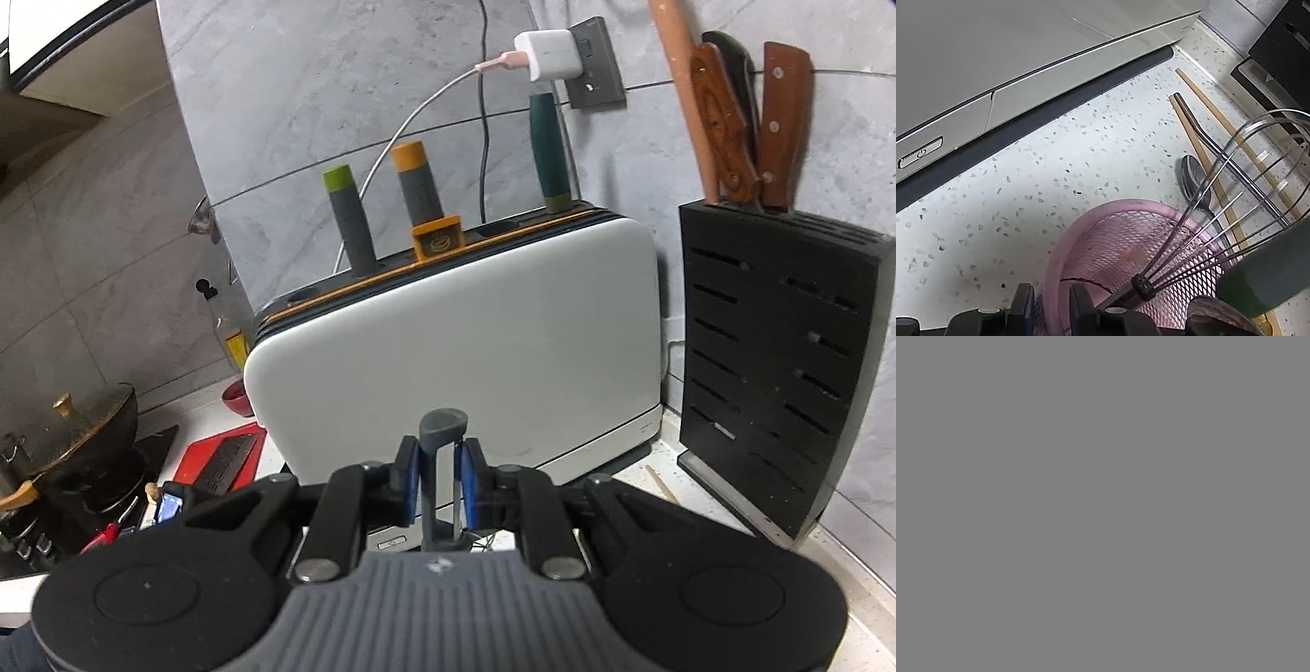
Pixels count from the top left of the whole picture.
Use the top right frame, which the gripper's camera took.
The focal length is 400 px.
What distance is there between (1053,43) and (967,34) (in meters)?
0.07

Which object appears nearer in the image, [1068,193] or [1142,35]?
[1068,193]

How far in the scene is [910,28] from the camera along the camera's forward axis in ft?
0.42

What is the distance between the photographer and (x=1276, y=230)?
0.34m

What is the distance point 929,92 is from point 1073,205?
0.13 metres

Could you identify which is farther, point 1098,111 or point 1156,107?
point 1156,107

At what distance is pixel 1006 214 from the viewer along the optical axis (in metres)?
0.25

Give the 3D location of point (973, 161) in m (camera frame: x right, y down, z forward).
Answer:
(-0.087, -0.005, 0.255)

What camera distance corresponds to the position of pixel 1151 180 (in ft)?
1.02

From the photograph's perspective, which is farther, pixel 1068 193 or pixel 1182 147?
pixel 1182 147

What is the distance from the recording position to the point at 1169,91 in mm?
389

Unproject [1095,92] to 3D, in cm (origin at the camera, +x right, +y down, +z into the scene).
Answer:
(-0.6, -6.5, 34.0)

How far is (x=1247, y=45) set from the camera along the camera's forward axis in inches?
15.78

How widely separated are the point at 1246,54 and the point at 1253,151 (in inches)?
4.29

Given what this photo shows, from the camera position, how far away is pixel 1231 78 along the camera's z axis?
1.377 ft

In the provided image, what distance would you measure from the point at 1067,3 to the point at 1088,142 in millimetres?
127

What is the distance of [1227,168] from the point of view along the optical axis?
359 millimetres
